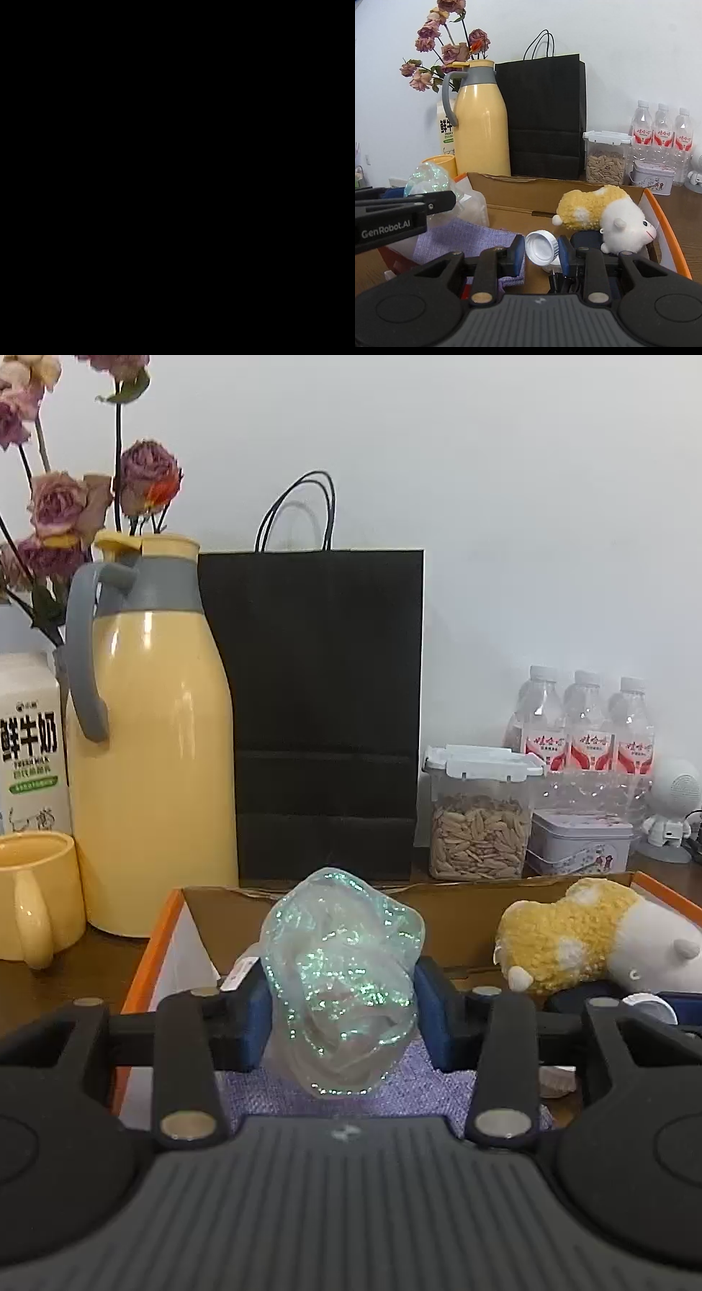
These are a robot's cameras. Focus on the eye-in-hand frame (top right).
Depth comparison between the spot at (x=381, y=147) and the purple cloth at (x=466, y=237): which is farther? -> The farther one is the spot at (x=381, y=147).
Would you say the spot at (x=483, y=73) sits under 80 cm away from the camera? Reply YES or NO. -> YES
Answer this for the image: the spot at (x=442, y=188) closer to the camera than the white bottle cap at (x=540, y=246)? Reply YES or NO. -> NO
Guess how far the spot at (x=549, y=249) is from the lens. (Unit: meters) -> It's roughly 0.137 m from the lens.
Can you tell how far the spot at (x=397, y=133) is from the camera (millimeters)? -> Approximately 940 mm.
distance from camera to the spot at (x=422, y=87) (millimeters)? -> 488 mm, roughly.
